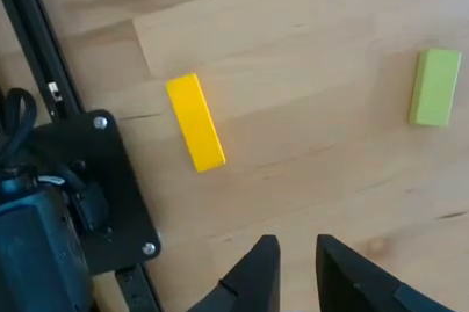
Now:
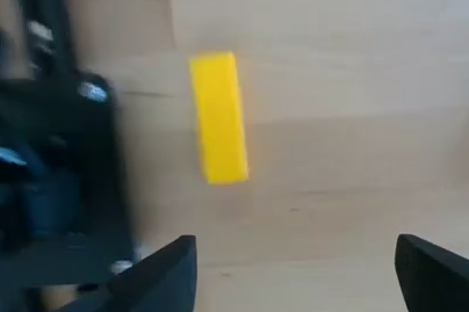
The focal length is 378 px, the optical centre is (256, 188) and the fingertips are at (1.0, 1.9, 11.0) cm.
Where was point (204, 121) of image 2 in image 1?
[184, 127]
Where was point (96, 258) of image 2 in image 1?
[131, 244]
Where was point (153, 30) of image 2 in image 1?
[133, 69]
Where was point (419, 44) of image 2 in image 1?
[327, 37]
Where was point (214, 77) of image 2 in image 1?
[185, 94]
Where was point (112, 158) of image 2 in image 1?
[125, 167]
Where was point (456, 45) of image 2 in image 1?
[354, 32]
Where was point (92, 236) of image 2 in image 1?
[123, 228]
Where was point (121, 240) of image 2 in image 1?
[146, 228]
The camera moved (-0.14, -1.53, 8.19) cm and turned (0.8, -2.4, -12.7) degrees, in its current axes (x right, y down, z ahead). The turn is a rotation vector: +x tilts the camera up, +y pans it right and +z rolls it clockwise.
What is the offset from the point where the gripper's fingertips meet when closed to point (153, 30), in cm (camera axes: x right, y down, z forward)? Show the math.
In image 1: (133, 69)
Lens distortion: small
With the camera's turn undone = (133, 69) rotated by (-0.8, 2.4, 12.7) degrees = (179, 54)
Shift in x = 179 - 153 = 26 px
Pixels from centre = 179 - 256 = -77 px
Depth = (focal length · move right - pixels from centre · move ahead) / shift = (378 · (-0.14) - (-77) · 8.19) / 26 = (-52.92 - (-630.63)) / 26 = 577.71 / 26 = 22.2 cm
Right of the camera = (x - centre x) · depth / focal length = (153 - 256) · 22.2 / 378 = -6.0 cm
Down from the camera = (y - centre y) · depth / focal length = (30 - 188) · 22.2 / 378 = -9.3 cm
From the fingertips = (right, down, depth) - fingertips = (-6.0, -9.3, 22.2) - (1.0, 1.9, 11.0) = (-7.0, -11.2, 11.2) cm
Between the fingers? no
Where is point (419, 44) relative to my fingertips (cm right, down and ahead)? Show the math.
In image 1: (327, 37)
Lens distortion: small
With the camera's turn undone = (327, 37) rotated by (-0.8, 2.4, 12.7) degrees = (374, 63)
Shift in x = 374 - 419 = -45 px
Pixels from centre = 374 - 256 = 118 px
Depth = (focal length · move right - pixels from centre · move ahead) / shift = (378 · (-0.14) - 118 · 8.19) / (-45) = (-52.92 - 966.42) / (-45) = -1019.34 / (-45) = 22.7 cm
Right of the camera = (x - centre x) · depth / focal length = (419 - 256) · 22.7 / 378 = 9.8 cm
Down from the camera = (y - centre y) · depth / focal length = (44 - 188) · 22.7 / 378 = -8.6 cm
From the fingertips = (right, down, depth) - fingertips = (9.8, -8.6, 22.7) - (1.0, 1.9, 11.0) = (8.8, -10.5, 11.7) cm
Between the fingers? no
